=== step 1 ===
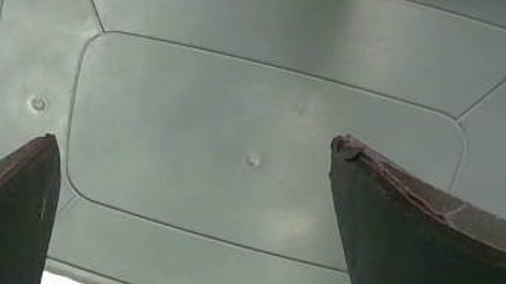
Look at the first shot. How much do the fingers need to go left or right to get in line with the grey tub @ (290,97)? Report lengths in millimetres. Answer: 46 mm right
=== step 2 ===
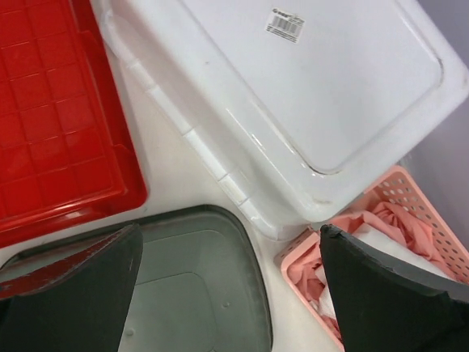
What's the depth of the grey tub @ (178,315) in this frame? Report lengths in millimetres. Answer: 377 mm
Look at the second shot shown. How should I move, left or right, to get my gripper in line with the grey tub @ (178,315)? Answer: Left
